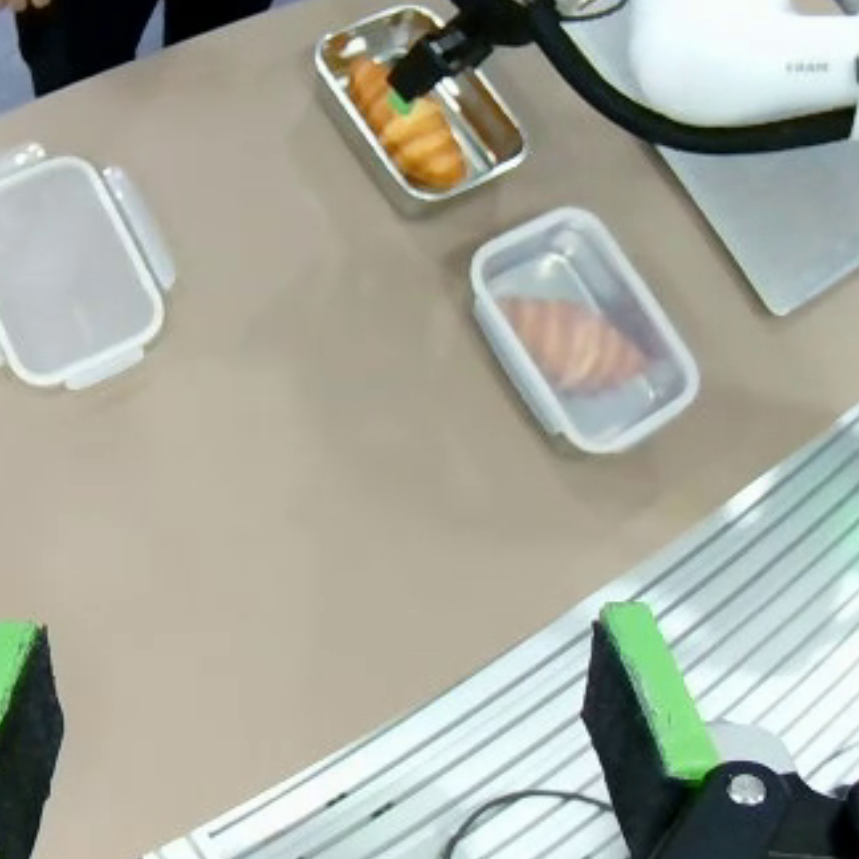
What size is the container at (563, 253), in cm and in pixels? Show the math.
Actual size ≈ 19.7 cm
Opposite edges: (514, 228), (645, 438)
Size in pixels = sqrt((645 - 514)^2 + (438 - 228)^2) = 248 px
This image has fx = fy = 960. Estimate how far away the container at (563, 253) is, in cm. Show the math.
Distance = focal length * actual size / size in pixels = 960 * 19.7 / 248 = 76.3 cm
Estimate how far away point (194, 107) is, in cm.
82.3
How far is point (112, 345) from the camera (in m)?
0.736
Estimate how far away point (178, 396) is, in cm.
73.6
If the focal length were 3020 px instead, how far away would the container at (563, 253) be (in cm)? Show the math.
Distance = focal length * actual size / size in pixels = 3020 * 19.7 / 248 = 239.9 cm
